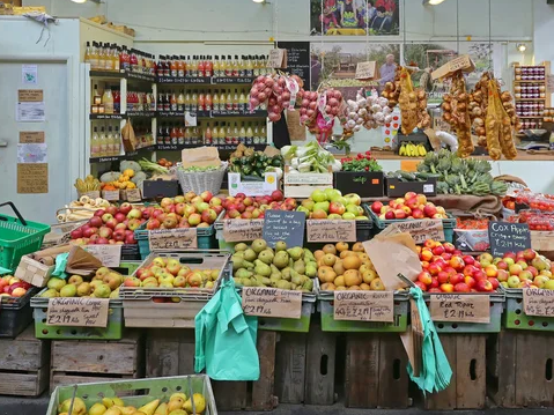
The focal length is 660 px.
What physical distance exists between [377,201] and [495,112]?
134 cm

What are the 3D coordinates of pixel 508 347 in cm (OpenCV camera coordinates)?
(130, 79, 375)

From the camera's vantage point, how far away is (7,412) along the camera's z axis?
363cm

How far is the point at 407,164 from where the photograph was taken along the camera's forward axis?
7185mm

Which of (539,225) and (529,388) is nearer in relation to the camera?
(529,388)

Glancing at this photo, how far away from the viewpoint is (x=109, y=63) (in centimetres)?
786

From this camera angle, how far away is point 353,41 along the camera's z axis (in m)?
10.8

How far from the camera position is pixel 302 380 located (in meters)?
3.78

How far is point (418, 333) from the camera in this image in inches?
137

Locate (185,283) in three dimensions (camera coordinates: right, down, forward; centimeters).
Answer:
(-52, 43, 376)

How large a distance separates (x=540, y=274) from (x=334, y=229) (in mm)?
1284

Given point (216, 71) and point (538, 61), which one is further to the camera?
point (538, 61)

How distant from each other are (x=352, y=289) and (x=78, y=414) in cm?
160

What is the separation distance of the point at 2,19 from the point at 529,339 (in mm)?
6528

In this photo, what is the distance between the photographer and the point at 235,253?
13.6 ft

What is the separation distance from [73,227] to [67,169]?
230 cm

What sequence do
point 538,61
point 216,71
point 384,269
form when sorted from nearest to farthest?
point 384,269 < point 216,71 < point 538,61

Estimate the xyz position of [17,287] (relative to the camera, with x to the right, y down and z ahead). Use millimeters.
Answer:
(-1548, 477, 3940)

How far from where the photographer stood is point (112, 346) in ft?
12.3

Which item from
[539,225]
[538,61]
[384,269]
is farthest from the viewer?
[538,61]

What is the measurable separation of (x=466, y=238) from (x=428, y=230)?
343 millimetres

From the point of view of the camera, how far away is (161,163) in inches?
335

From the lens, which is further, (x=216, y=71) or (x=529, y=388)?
(x=216, y=71)
